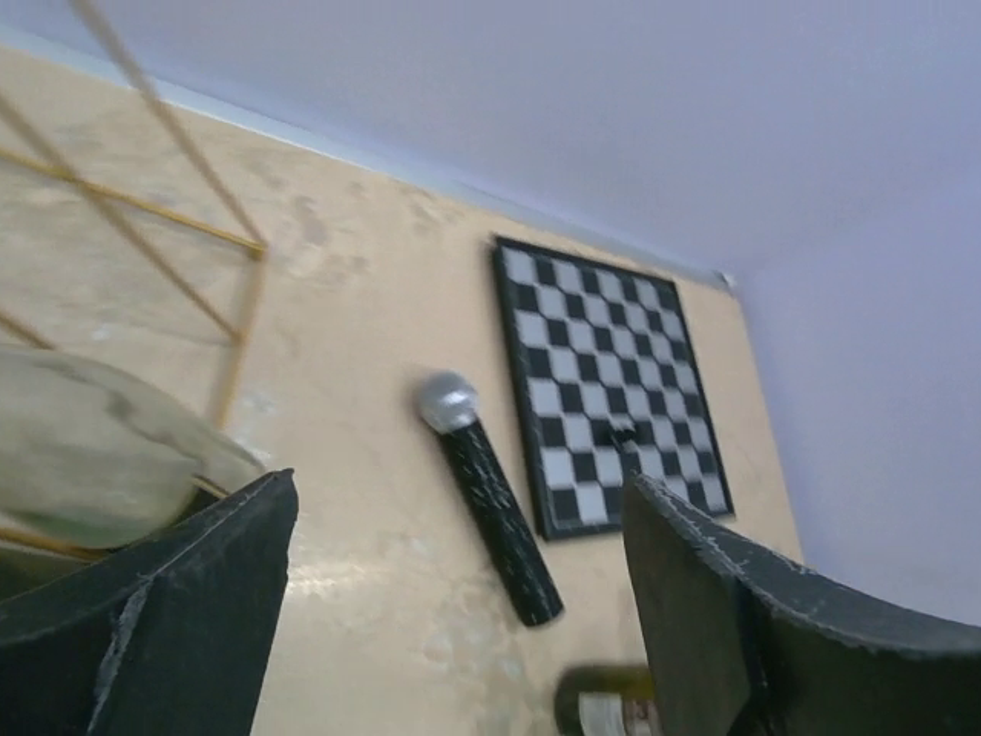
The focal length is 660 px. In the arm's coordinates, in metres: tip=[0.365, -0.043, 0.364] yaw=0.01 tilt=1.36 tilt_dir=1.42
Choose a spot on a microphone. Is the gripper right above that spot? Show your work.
Microphone: pixel (448, 397)
Going straight down, the gripper lands at: (133, 618)
Error right in the image ≈ 0.192 m
Error up in the image ≈ 0.184 m
Image right, in the arm's axes = (cos(yaw), sin(yaw)) = (cos(0.01), sin(0.01)) = (1.000, 0.010)
Image up, in the arm's axes = (-sin(yaw), cos(yaw)) = (-0.010, 1.000)
Move = error right × image right + error up × image up = 0.192 × (1.000, 0.010) + 0.184 × (-0.010, 1.000) = (0.190, 0.186) m
New position = tip + move = (0.365, -0.043) + (0.190, 0.186) = (0.555, 0.143) m
Distance to move = √(0.190² + 0.186²) = 0.266 m
Lined up (within 0.02 m)? 0.266 ≥ 0.02, so no
